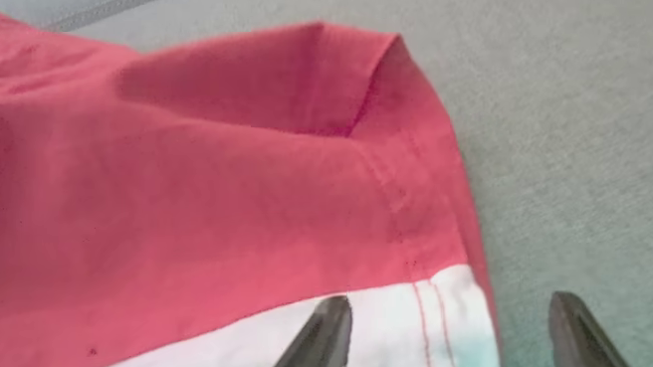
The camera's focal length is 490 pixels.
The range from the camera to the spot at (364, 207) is 15.1 cm.
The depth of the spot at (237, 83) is 17.4 cm.
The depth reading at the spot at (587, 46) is 20.7 cm.
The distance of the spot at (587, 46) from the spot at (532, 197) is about 9.4 cm.
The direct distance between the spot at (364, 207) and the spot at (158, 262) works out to 6.7 cm.
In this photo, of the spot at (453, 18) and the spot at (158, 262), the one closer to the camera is the spot at (158, 262).
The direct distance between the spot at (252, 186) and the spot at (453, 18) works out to 15.0 cm.
